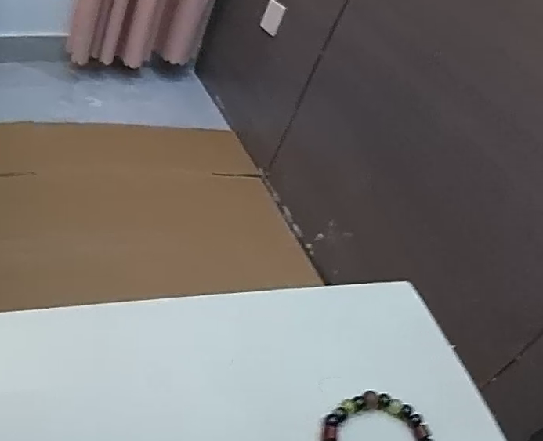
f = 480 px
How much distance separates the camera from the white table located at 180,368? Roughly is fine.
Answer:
It's 0.22m away.
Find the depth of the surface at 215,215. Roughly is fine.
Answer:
1.06m, roughly.
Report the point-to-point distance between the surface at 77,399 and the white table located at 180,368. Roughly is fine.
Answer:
That's roughly 0.05m.
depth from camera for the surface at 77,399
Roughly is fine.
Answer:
I'd estimate 0.19m.
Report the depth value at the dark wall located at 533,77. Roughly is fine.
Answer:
Maybe 0.60m.
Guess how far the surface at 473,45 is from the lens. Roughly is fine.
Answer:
That's 0.69m.
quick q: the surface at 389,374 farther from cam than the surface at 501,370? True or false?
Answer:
false
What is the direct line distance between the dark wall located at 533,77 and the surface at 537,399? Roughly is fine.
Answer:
About 0.45m apart.
